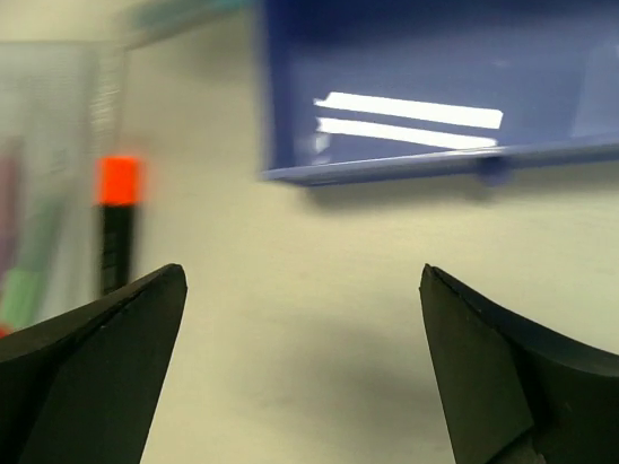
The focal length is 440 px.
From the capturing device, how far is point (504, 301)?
0.257m

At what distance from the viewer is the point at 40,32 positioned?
1.095 feet

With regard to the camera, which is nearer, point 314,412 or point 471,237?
point 471,237

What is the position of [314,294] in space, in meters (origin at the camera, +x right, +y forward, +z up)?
(0.003, 0.285, -0.040)

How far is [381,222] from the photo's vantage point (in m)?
0.274

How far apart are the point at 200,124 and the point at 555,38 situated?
0.226 meters

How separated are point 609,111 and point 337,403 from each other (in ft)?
0.776

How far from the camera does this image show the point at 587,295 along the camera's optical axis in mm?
246

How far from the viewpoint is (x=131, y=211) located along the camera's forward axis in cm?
31.2

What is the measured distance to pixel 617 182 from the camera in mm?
241

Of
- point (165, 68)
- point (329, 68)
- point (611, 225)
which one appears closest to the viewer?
point (611, 225)

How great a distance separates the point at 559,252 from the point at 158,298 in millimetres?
223

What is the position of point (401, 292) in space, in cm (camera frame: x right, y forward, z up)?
(5.7, 27.2, -3.7)

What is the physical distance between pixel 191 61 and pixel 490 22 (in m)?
0.195

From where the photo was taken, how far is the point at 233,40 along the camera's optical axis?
0.971ft

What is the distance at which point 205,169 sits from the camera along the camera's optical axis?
0.302m

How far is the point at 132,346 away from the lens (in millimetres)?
109

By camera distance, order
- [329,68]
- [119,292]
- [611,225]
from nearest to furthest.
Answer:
[119,292] → [611,225] → [329,68]

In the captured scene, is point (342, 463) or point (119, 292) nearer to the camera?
point (119, 292)

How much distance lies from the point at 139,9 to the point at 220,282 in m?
0.202

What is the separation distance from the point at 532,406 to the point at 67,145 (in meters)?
0.346

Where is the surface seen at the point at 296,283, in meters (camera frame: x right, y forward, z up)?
(-0.008, 0.288, -0.034)
